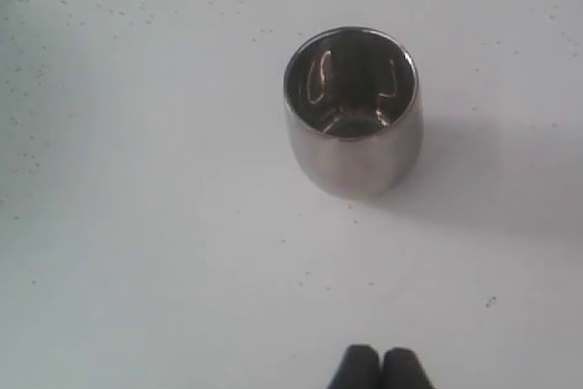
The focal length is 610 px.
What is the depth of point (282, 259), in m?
0.353
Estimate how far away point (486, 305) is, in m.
0.337
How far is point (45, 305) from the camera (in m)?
0.348
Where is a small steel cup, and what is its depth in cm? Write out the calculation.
Position in the image: (351, 81)
Endpoints: (346, 27), (362, 198)
Size in the image = sqrt((362 - 346)**2 + (198 - 27)**2) = 172 px
Actual size ~ 9.0 cm
Depth = focal length * actual size / size in the image = 610 * 9.0 / 172 = 31.9 cm
